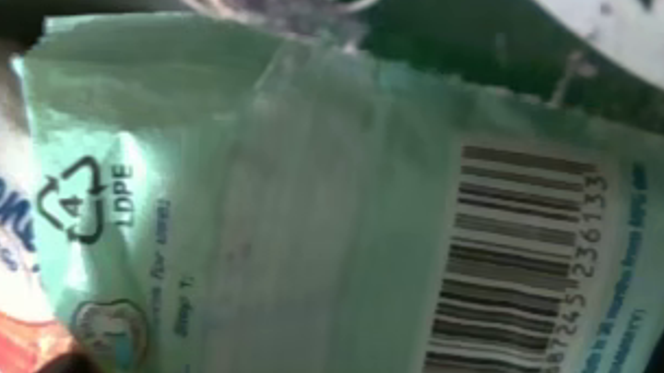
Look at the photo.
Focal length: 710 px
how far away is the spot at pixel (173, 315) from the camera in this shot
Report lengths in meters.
0.072m.
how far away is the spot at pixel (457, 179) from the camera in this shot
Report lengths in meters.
0.065m.
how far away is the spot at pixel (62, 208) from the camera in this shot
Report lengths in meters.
0.070m.
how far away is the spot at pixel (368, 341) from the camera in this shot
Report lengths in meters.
0.070m.
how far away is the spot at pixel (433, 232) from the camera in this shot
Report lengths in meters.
0.066m.
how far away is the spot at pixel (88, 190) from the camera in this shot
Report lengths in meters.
0.068m.
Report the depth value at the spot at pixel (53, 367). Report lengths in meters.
0.089m.
